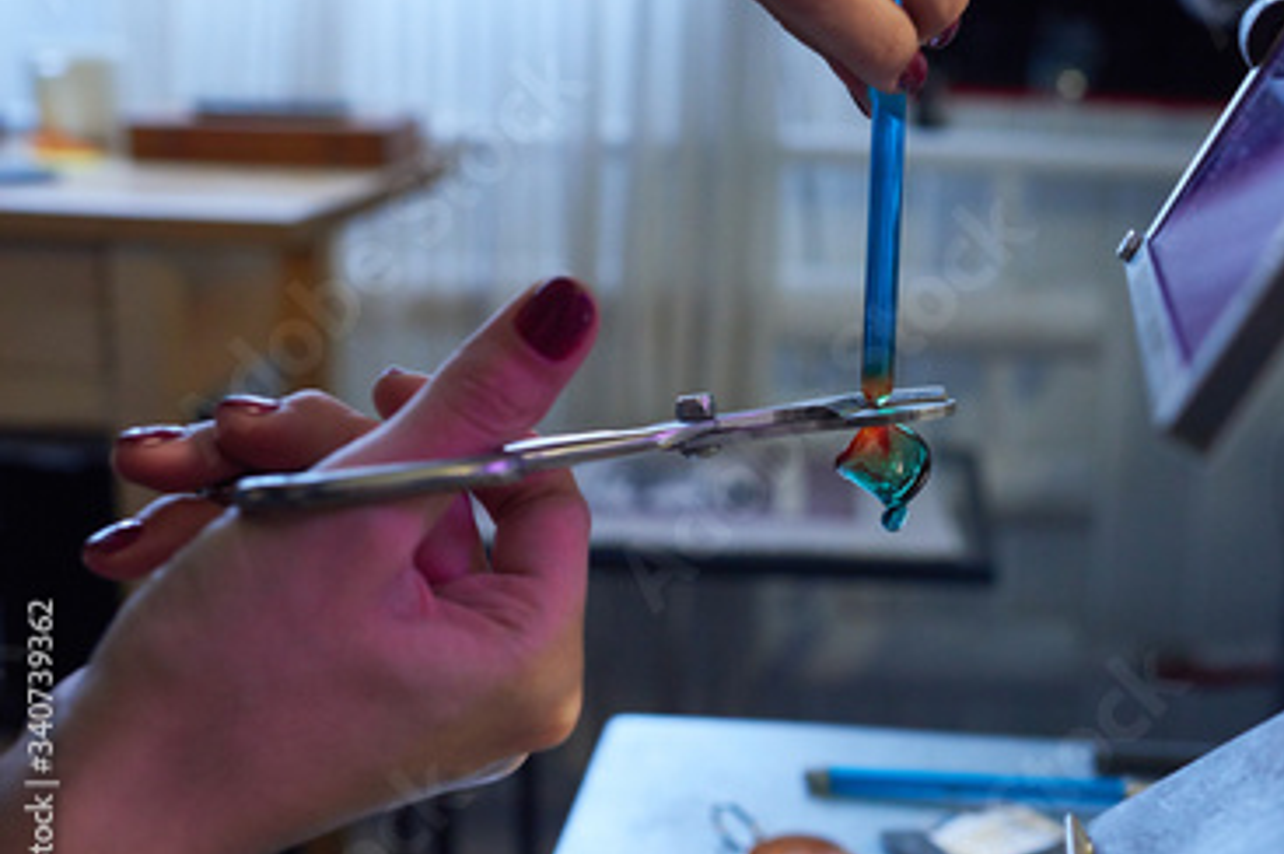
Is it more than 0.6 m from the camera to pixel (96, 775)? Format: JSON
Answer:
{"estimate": false}
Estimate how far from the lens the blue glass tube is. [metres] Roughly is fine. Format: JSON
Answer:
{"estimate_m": 0.48}
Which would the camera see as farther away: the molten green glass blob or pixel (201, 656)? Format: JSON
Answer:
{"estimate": "molten green glass blob"}
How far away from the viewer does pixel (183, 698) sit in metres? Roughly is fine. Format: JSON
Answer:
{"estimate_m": 0.42}
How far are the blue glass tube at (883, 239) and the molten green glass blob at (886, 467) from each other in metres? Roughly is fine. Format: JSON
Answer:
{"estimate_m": 0.04}
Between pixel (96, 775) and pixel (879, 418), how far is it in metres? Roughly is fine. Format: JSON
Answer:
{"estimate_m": 0.16}
